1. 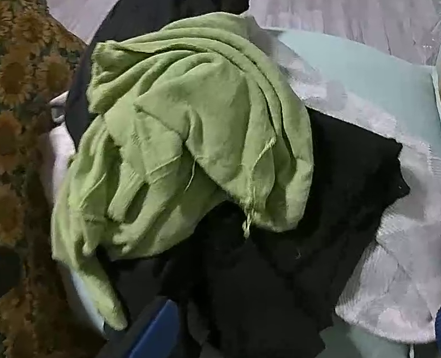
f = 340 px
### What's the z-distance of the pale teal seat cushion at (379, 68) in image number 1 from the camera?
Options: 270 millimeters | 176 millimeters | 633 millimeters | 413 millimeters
413 millimeters

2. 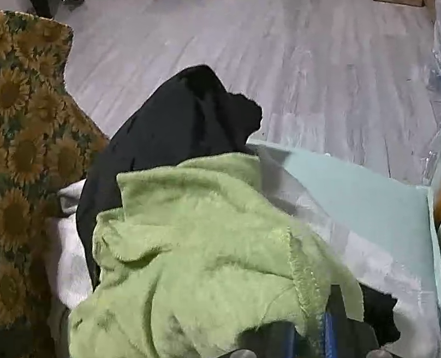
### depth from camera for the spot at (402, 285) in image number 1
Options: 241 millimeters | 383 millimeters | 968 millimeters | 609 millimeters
241 millimeters

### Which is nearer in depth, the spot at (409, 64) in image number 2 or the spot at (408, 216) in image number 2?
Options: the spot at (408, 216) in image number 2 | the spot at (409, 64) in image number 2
the spot at (408, 216) in image number 2

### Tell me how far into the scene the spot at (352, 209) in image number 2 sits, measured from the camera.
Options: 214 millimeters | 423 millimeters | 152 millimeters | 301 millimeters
423 millimeters

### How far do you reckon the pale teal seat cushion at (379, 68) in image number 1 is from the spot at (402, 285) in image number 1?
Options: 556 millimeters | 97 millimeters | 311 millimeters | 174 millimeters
311 millimeters

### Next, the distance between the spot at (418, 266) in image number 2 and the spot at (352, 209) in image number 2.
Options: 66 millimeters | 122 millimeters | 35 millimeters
122 millimeters

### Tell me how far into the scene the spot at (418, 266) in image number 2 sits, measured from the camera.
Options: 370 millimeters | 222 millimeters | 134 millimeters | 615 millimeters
370 millimeters

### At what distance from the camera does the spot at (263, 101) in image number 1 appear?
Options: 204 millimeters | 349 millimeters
204 millimeters

